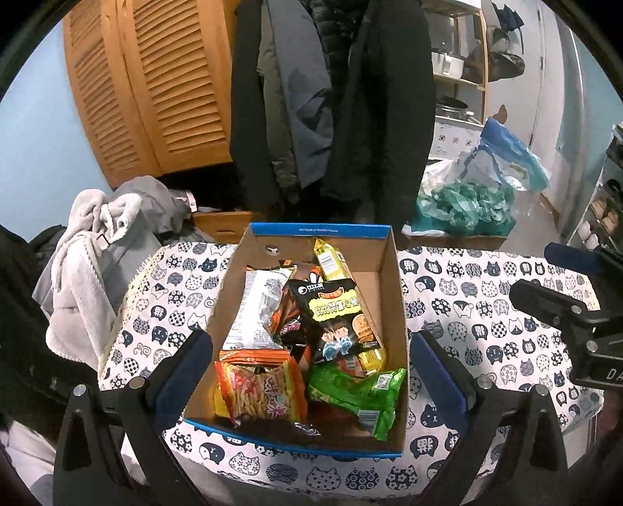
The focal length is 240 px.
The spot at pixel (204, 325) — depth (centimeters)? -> 40
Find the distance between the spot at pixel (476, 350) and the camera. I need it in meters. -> 0.31
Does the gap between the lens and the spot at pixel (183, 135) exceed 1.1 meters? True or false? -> false
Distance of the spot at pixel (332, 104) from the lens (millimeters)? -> 530
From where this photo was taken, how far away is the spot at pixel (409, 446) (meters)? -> 0.22
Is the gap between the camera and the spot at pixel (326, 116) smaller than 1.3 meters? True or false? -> true
